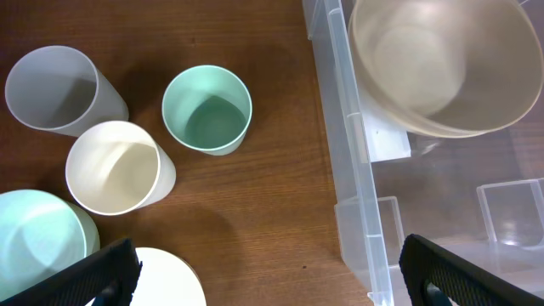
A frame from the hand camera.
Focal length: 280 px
Query: in the picture, is the white cup located at (x=120, y=166) down or up relative to the green cup located at (x=206, y=100)?
Result: down
Query: quick one: does the white cup located at (x=120, y=166) move right or left to get to the green cup located at (x=206, y=100)?
Result: right
Query: For grasp planning: is the width of the white cup located at (x=120, y=166) more than 50mm?
Result: Yes
